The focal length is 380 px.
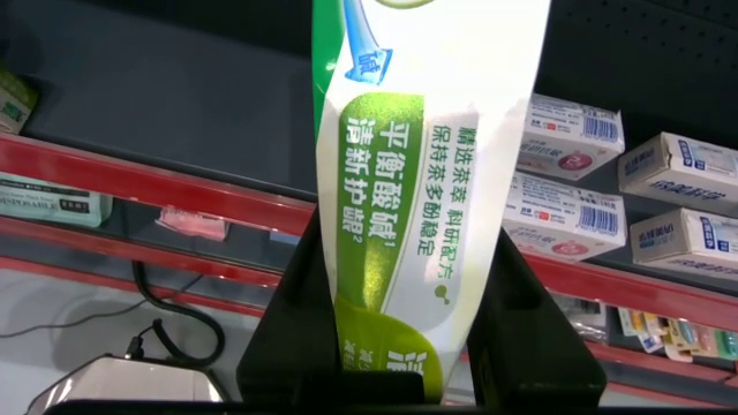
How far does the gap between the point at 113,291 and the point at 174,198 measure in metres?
1.002

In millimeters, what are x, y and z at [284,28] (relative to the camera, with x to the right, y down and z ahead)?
(-83, -179, 377)

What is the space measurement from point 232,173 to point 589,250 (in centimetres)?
29.9

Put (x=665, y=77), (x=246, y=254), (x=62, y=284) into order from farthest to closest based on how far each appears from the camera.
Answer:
(x=62, y=284) → (x=246, y=254) → (x=665, y=77)

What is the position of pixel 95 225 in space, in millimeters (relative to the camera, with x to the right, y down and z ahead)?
(-472, 29, 659)

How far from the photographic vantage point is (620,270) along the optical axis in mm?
351

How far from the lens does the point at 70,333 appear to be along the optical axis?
107.3 centimetres

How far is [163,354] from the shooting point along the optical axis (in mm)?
1086

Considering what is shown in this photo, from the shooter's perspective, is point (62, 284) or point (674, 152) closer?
point (674, 152)

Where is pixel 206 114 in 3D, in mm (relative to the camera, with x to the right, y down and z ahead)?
(-139, -81, 330)

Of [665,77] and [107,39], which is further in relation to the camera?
[665,77]

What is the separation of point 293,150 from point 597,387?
0.296 metres

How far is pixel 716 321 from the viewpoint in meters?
0.378

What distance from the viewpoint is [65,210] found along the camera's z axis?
644 millimetres

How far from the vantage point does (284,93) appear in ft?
1.162

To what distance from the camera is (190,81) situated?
1.116 feet

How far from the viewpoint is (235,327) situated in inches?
44.10

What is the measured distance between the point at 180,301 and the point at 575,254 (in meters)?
1.051

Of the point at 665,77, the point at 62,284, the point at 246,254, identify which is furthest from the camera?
the point at 62,284

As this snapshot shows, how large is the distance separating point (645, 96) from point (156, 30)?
20.95 inches

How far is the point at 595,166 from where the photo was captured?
351 millimetres

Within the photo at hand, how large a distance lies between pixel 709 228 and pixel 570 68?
0.223 meters

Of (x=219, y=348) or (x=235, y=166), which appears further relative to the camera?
(x=219, y=348)
